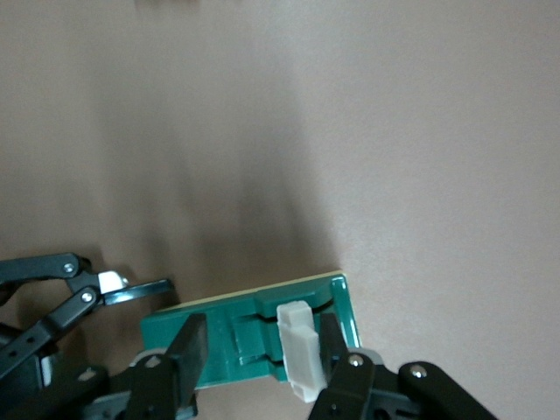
The image puts the surface at (217, 295) at a depth of 0.21 m.
Measured from the camera, the surface at (204, 184) is 0.22 m away.
Relative to the camera, the surface at (115, 241) sits at a depth of 0.22 m.
Seen from the camera, the surface at (248, 339) lies at a depth of 0.18 m.
The camera is separated from the surface at (43, 283) by 0.22 m.
Relative to the camera, the surface at (537, 381) sits at a depth of 0.20 m.
The distance between the lens and the surface at (297, 209) is 0.21 m.
Taking depth into account, the surface at (217, 295) and the surface at (115, 241) are 0.08 m apart.
